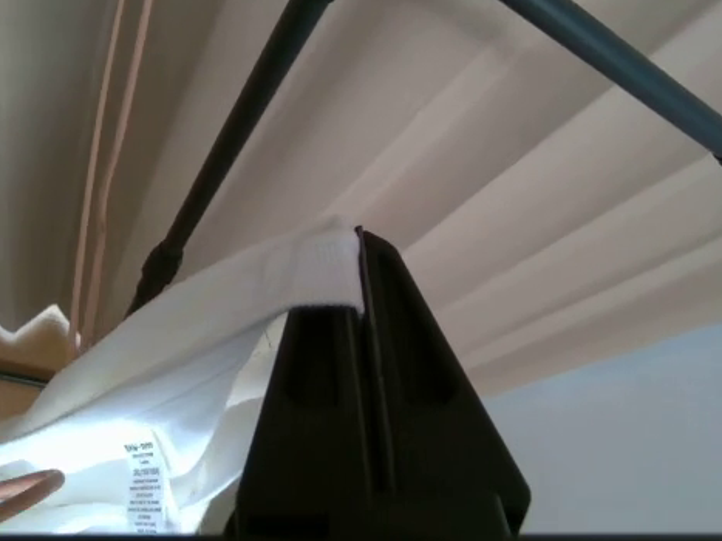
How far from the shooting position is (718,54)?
18.70 inches

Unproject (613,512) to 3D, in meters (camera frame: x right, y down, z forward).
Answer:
(0.465, 0.449, 0.969)

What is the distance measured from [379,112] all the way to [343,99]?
43mm

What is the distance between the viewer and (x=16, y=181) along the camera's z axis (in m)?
0.696

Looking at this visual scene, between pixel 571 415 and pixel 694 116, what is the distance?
0.867 meters

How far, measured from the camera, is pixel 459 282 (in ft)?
2.791

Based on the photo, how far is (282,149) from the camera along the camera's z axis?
0.638 meters

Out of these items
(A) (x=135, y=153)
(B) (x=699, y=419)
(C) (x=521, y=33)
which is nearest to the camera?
(C) (x=521, y=33)

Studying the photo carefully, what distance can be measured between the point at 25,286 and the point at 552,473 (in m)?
1.154

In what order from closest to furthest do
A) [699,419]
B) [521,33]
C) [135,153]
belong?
[521,33] < [135,153] < [699,419]

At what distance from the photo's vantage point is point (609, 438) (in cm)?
99.8

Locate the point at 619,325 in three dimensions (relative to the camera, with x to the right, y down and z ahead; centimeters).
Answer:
(45.2, 9.7, 92.5)

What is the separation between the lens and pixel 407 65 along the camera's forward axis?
20.46 inches

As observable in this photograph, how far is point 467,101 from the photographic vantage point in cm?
55.0

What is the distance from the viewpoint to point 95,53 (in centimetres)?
50.8

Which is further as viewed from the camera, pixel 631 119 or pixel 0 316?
pixel 0 316

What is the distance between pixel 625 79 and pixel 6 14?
21.74 inches

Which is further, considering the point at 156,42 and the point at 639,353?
the point at 639,353

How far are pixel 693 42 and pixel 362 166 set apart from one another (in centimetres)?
35.4

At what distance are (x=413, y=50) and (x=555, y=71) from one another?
0.140m

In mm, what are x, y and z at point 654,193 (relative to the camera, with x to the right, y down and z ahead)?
(353, -93, 637)

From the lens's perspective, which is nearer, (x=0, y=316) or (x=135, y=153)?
(x=135, y=153)

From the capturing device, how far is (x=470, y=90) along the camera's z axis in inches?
21.17
